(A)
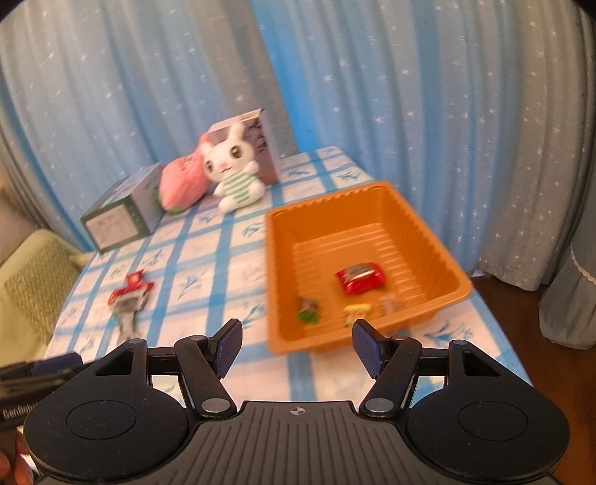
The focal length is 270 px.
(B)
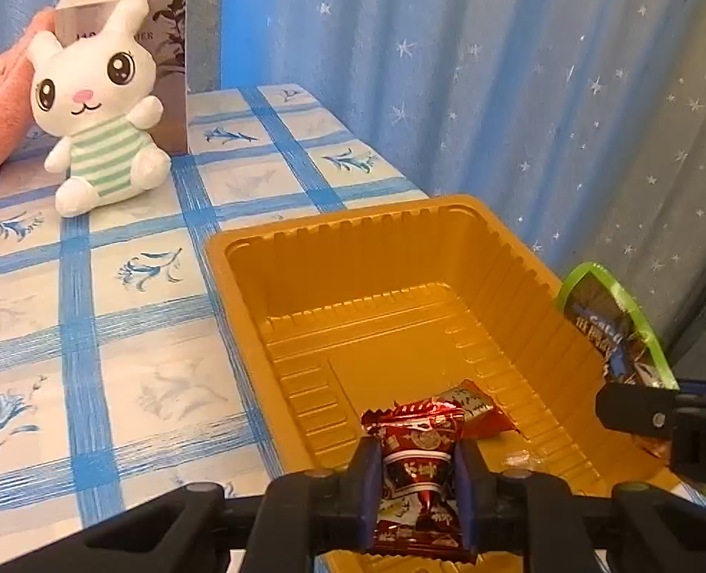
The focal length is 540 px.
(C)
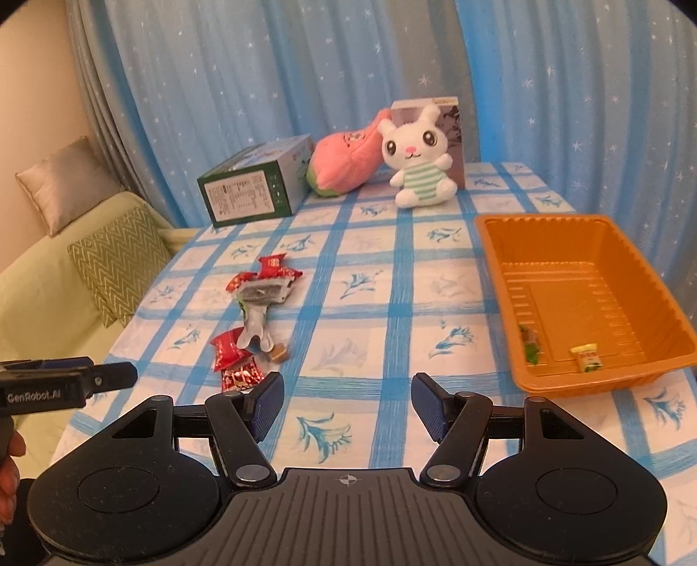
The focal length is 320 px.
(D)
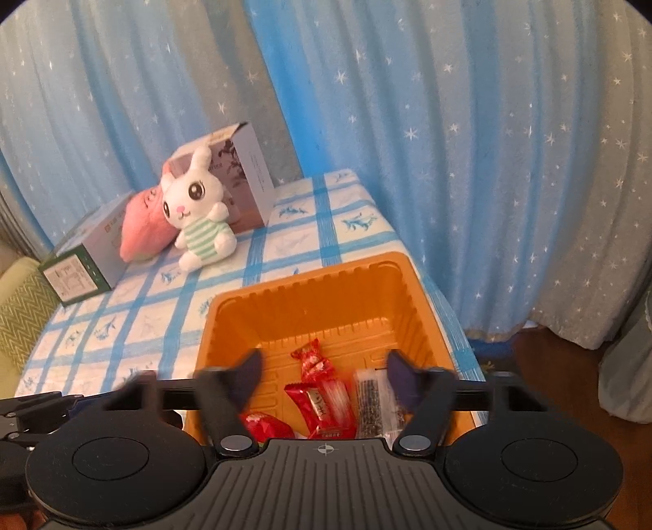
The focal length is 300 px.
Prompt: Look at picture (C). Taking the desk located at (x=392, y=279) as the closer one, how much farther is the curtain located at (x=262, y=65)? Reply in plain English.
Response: The curtain located at (x=262, y=65) sits 32.5 cm further back.

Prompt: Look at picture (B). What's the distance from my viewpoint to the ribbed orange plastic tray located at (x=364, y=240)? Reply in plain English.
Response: 39.5 cm, roughly.

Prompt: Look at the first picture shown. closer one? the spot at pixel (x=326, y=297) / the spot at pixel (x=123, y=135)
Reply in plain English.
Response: The spot at pixel (x=326, y=297) is nearer the lens.

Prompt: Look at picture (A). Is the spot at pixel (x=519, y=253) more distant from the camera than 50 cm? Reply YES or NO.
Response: YES

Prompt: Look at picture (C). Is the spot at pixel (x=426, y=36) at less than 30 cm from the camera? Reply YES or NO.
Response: NO

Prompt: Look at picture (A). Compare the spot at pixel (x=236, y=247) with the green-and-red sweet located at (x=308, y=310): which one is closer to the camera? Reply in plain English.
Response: Looks like the green-and-red sweet located at (x=308, y=310).

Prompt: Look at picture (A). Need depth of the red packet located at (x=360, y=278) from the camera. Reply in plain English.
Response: Close to 34.9 cm.

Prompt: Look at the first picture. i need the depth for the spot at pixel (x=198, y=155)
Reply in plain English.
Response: Its depth is about 65.7 cm.

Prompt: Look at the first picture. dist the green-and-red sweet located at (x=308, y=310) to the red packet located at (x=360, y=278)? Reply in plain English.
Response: ~7.7 cm

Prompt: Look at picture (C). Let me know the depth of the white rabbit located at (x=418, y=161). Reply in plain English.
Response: It's roughly 53.6 cm from the lens.

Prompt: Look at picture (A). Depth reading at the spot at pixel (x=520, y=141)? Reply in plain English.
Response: Close to 70.9 cm.

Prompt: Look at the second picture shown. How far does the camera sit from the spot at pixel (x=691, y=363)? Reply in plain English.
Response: About 112.2 cm from the camera.

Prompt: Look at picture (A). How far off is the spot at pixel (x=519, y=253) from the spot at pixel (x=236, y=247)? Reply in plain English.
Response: roughly 121.5 cm

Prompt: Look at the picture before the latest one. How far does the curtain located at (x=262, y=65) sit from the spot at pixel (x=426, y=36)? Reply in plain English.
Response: Estimated: 49.7 cm.

